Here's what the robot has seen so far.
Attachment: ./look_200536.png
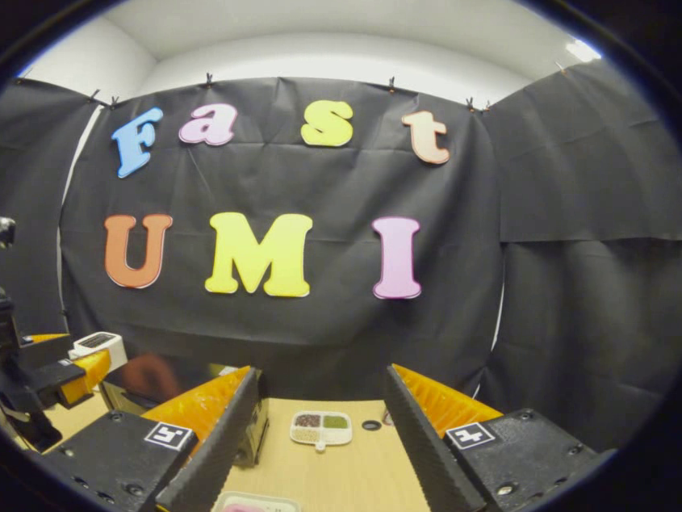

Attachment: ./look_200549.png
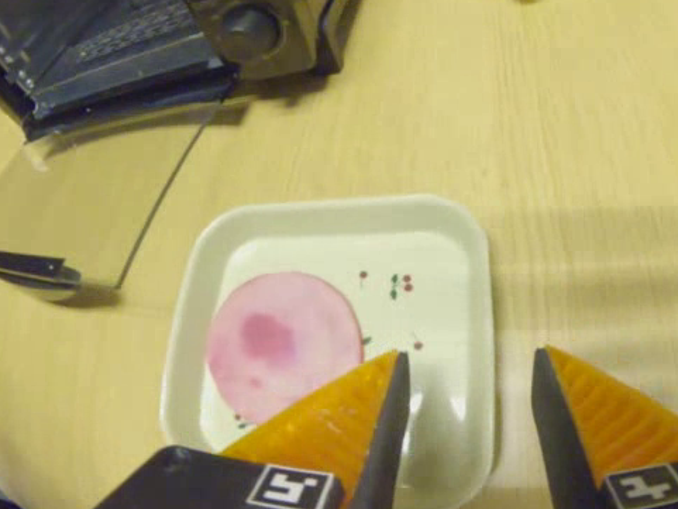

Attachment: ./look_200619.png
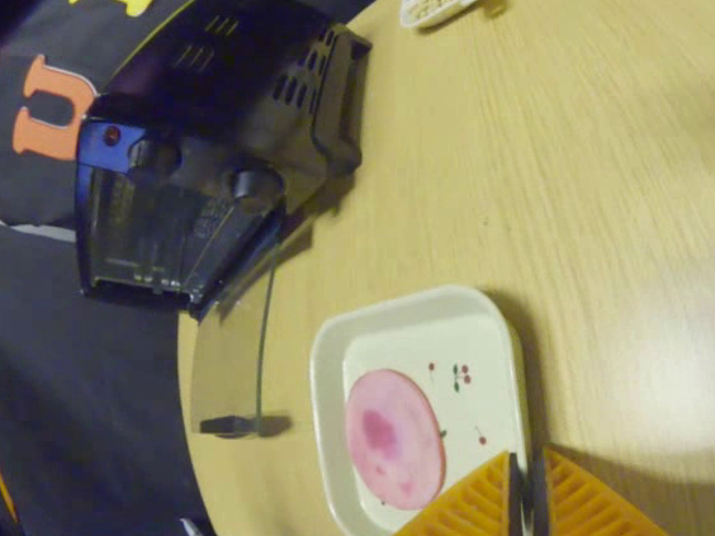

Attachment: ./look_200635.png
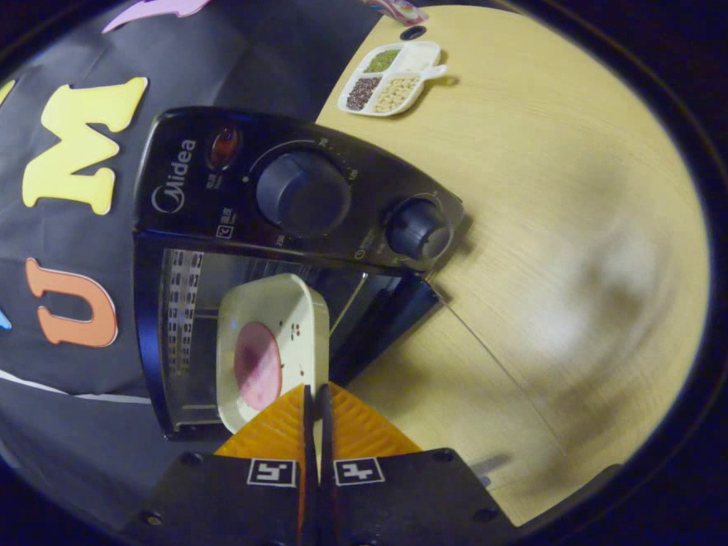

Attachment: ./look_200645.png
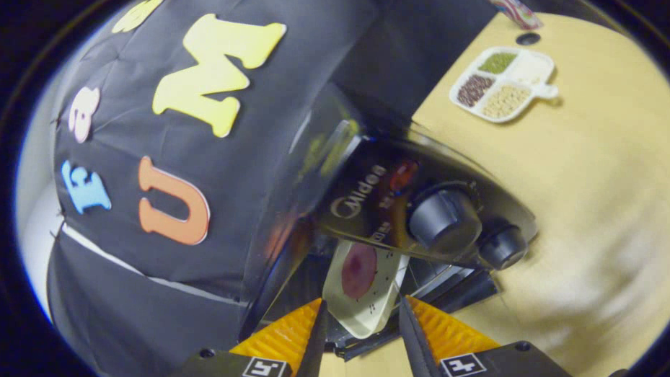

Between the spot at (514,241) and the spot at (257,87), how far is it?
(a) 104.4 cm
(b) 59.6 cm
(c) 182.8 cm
b
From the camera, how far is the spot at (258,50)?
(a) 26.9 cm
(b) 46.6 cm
b
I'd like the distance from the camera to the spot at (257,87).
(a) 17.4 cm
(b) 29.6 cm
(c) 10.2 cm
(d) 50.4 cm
d
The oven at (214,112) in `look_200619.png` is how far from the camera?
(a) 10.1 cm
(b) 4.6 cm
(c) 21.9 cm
c
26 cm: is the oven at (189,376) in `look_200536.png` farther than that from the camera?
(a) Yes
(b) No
a
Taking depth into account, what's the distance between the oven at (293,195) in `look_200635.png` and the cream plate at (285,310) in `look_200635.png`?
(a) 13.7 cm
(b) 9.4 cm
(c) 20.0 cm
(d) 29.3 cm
b
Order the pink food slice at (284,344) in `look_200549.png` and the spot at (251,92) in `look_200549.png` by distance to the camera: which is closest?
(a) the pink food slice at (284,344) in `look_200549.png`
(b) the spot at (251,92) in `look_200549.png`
a
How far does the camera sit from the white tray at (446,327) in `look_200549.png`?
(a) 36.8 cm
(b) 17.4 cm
b
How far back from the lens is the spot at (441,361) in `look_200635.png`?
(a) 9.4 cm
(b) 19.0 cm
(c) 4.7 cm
b
